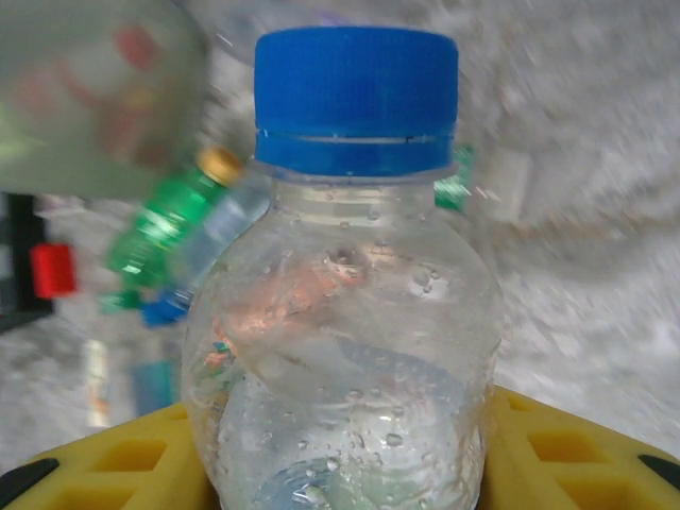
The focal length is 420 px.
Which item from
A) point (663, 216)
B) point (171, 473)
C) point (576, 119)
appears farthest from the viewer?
point (576, 119)

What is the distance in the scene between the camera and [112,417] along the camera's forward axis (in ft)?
1.524

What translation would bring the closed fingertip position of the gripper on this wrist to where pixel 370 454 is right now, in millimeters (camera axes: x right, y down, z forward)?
(3, -5, -30)

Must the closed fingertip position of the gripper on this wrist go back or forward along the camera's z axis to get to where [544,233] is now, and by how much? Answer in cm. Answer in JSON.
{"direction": "forward", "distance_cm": 15.5}

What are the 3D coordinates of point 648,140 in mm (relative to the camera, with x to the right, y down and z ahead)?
(167, -63, 224)

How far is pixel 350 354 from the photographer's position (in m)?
0.070

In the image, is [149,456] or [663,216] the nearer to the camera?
[149,456]

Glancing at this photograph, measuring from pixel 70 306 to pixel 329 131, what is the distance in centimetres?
56.2

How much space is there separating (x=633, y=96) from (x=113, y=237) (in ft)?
1.613

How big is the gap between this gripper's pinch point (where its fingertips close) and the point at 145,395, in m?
0.342

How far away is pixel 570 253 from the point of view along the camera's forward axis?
24.2cm

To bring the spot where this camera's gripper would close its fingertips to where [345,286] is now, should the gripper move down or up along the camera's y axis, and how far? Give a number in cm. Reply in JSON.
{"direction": "up", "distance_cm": 3.0}

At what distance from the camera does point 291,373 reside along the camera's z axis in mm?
69

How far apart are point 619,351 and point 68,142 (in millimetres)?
391

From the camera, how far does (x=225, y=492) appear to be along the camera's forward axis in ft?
0.214

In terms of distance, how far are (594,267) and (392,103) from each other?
0.217 m

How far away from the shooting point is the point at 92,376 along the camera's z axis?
1.237 ft

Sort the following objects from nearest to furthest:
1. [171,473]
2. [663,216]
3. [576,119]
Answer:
[171,473] → [663,216] → [576,119]

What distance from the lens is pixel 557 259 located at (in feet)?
0.803

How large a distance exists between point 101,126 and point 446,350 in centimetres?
33.9

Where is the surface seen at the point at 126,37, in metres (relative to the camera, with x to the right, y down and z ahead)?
(-0.165, -0.168, 0.317)

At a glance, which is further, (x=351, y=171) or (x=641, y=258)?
(x=641, y=258)

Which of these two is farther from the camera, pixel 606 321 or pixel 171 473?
pixel 606 321

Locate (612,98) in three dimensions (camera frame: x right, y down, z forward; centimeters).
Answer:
(15.4, -8.9, 23.3)

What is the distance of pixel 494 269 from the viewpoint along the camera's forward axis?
0.862 feet

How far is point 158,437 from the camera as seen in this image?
0.233ft

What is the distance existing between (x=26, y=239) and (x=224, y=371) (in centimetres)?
58.8
